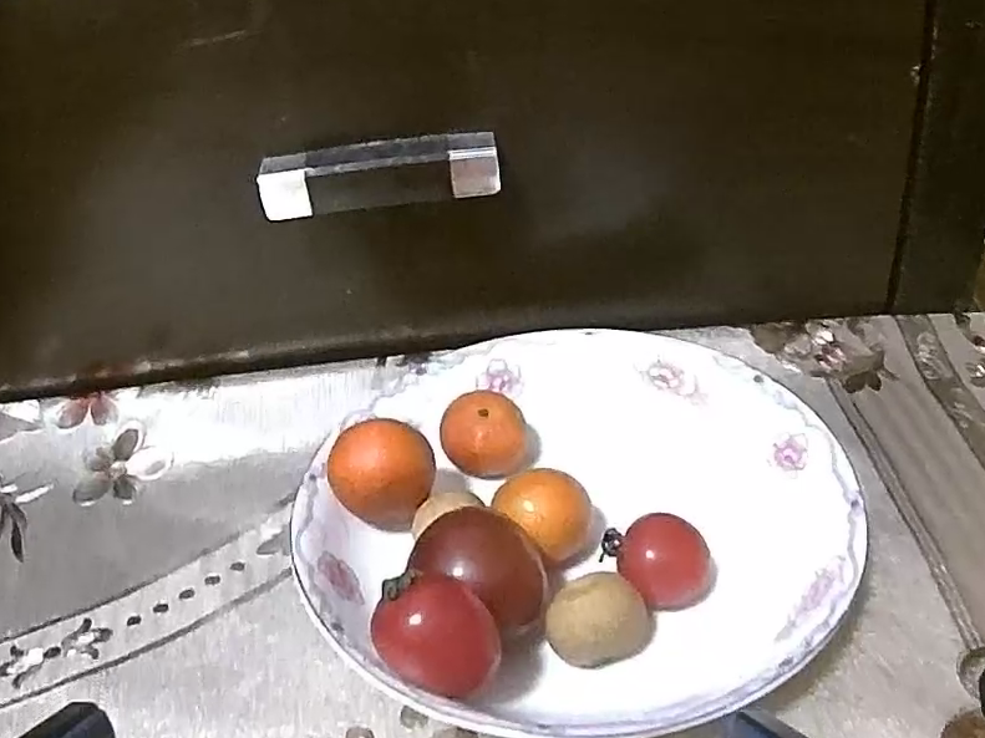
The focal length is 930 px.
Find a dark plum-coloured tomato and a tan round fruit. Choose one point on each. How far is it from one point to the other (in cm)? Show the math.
Dark plum-coloured tomato: pixel (480, 563), depth ≈ 25.2 cm
Tan round fruit: pixel (599, 619), depth ≈ 25.2 cm
Gap across the image ≈ 3.7 cm
Depth gap = 25.2 − 25.2 = 0.0 cm
Total distance = √(gap across the image² + depth gap²) = √(3.7² + 0.0²) = 3.7 cm
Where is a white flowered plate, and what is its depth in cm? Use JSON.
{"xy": [792, 433], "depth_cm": 29.4}
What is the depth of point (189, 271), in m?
0.364
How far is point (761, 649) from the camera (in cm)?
24.8
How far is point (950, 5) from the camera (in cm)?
27.9
